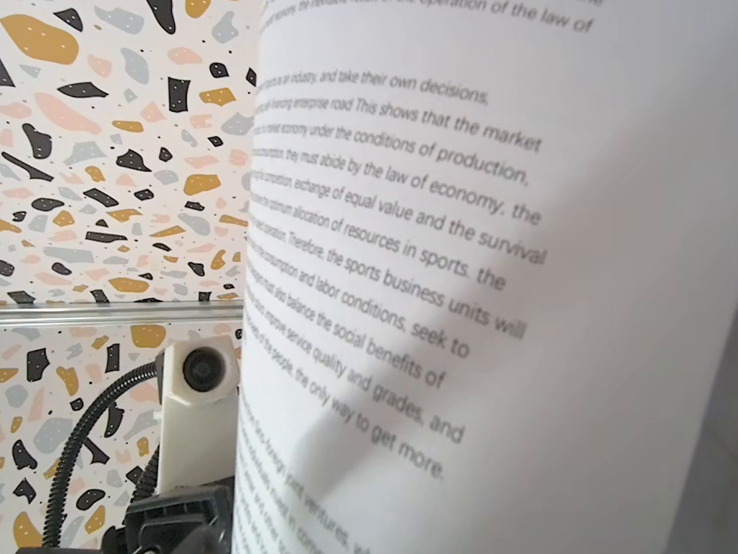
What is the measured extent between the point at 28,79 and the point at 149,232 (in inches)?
11.51

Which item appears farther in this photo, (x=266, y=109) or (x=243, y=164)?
(x=243, y=164)

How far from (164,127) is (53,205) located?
0.780ft

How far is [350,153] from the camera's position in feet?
0.291

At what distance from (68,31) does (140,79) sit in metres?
0.079

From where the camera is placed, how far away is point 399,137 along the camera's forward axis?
8.4 cm

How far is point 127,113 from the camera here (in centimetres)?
64.7

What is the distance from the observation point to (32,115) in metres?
0.639

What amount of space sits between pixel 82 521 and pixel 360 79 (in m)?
1.026

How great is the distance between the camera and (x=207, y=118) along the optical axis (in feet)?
2.184

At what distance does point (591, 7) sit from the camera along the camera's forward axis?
0.075 m

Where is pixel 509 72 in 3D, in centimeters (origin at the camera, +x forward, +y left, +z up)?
(7.8, -2.3, 3.1)

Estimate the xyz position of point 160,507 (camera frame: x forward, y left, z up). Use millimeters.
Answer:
(212, 84, -88)

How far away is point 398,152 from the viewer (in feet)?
0.274

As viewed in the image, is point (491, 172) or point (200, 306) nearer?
point (491, 172)

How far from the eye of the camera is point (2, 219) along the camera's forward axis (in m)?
0.793

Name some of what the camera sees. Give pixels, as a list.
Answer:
- text sheet (558, 214)
